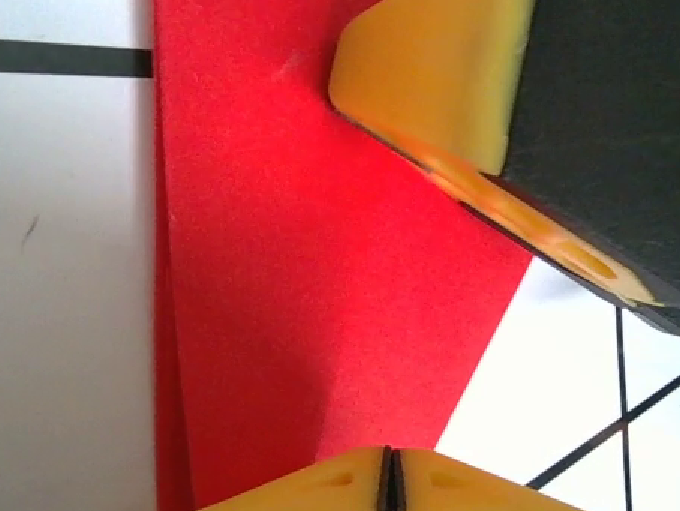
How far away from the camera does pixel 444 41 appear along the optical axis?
0.273 feet

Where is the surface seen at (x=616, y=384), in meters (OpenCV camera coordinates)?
(0.083, 0.039, 0.172)

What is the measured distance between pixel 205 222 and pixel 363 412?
1.86 inches

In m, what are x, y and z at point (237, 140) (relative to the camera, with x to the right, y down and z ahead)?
(-0.016, -0.018, 0.095)

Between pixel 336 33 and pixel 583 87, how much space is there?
0.049 metres

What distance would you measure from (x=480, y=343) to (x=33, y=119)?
0.097 meters

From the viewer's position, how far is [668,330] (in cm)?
10.5

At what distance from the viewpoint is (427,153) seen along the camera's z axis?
8.8 cm

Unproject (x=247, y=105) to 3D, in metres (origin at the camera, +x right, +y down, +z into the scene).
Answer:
(-0.015, -0.024, 0.096)

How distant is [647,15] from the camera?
0.238 ft

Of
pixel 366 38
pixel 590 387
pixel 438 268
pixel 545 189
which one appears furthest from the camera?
pixel 590 387

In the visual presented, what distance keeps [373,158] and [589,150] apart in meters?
0.046

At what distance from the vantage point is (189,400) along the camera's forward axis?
9.2cm

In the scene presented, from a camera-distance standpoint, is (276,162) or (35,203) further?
(276,162)

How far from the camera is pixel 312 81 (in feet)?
0.339

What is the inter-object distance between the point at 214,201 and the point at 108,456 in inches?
1.55

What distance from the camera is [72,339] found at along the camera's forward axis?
8.1cm

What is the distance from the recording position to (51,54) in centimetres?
7.9

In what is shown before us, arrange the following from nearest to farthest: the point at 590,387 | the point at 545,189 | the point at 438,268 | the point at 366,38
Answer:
1. the point at 545,189
2. the point at 366,38
3. the point at 438,268
4. the point at 590,387

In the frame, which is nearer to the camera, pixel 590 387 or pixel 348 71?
pixel 348 71

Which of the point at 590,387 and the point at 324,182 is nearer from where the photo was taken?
the point at 324,182

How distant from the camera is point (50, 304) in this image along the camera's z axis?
0.080 meters
